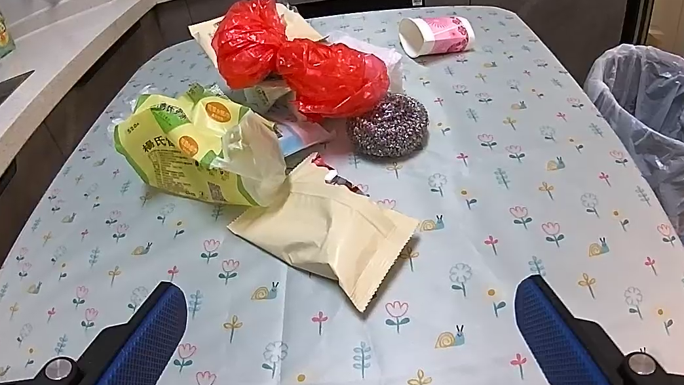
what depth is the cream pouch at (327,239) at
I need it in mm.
about 267 millimetres
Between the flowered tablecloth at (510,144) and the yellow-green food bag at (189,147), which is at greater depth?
the flowered tablecloth
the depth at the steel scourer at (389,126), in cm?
about 35.6 centimetres
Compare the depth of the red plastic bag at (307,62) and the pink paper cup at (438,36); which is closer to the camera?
the red plastic bag
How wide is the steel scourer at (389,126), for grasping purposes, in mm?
about 75 millimetres
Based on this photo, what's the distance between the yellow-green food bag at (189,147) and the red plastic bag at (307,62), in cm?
about 11.9 centimetres
